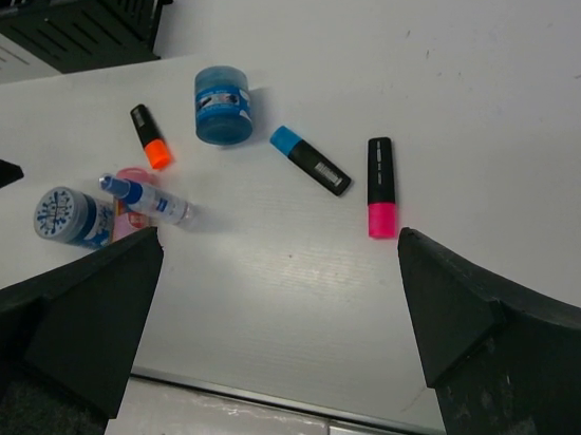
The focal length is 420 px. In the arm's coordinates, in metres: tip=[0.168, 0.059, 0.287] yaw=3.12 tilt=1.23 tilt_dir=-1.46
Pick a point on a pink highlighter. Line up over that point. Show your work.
Pink highlighter: at (382, 210)
Where the gripper would land: (390, 295)
Offset right in the image ≈ 0.000 m
Offset up in the image ≈ 0.079 m
Image right, in the arm's axes = (cos(yaw), sin(yaw)) = (cos(3.12), sin(3.12)) = (-1.000, 0.022)
Image up, in the arm's axes = (-sin(yaw), cos(yaw)) = (-0.022, -1.000)
Move = offset right × image right + offset up × image up = 0.000 × (-1.000, 0.022) + 0.079 × (-0.022, -1.000) = (-0.002, -0.079) m
Goal = tip + move = (0.168, 0.059) + (-0.002, -0.079) = (0.166, -0.020) m
Length of the move = √((-0.002)² + (-0.079)²) = 0.079 m
Lined up already (within 0.02 m)? 0.079 ≥ 0.02, so no
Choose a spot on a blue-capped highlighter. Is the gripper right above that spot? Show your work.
Blue-capped highlighter: at (291, 145)
Where the gripper would land: (390, 295)
Offset right in the image ≈ -0.095 m
Offset up in the image ≈ 0.162 m
Image right, in the arm's axes = (cos(yaw), sin(yaw)) = (cos(3.12), sin(3.12)) = (-1.000, 0.022)
Image up, in the arm's axes = (-sin(yaw), cos(yaw)) = (-0.022, -1.000)
Move = offset right × image right + offset up × image up = -0.095 × (-1.000, 0.022) + 0.162 × (-0.022, -1.000) = (0.091, -0.164) m
Goal = tip + move = (0.168, 0.059) + (0.091, -0.164) = (0.259, -0.105) m
Length of the move = √(0.091² + (-0.164)²) = 0.188 m
Lined up (within 0.02 m)? 0.188 ≥ 0.02, so no
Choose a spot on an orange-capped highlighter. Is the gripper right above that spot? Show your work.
Orange-capped highlighter: at (156, 152)
Where the gripper would land: (390, 295)
Offset right in the image ≈ -0.274 m
Offset up in the image ≈ 0.178 m
Image right, in the arm's axes = (cos(yaw), sin(yaw)) = (cos(3.12), sin(3.12)) = (-1.000, 0.022)
Image up, in the arm's axes = (-sin(yaw), cos(yaw)) = (-0.022, -1.000)
Move = offset right × image right + offset up × image up = -0.274 × (-1.000, 0.022) + 0.178 × (-0.022, -1.000) = (0.270, -0.184) m
Goal = tip + move = (0.168, 0.059) + (0.270, -0.184) = (0.438, -0.125) m
Length of the move = √(0.270² + (-0.184)²) = 0.327 m
Lined up (within 0.02 m)? 0.327 ≥ 0.02, so no
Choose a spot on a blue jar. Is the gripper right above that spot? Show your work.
Blue jar: at (223, 97)
Where the gripper would land: (390, 295)
Offset right in the image ≈ -0.157 m
Offset up in the image ≈ 0.209 m
Image right, in the arm's axes = (cos(yaw), sin(yaw)) = (cos(3.12), sin(3.12)) = (-1.000, 0.022)
Image up, in the arm's axes = (-sin(yaw), cos(yaw)) = (-0.022, -1.000)
Move = offset right × image right + offset up × image up = -0.157 × (-1.000, 0.022) + 0.209 × (-0.022, -1.000) = (0.152, -0.212) m
Goal = tip + move = (0.168, 0.059) + (0.152, -0.212) = (0.320, -0.153) m
Length of the move = √(0.152² + (-0.212)²) = 0.261 m
Lined up (within 0.02 m)? 0.261 ≥ 0.02, so no
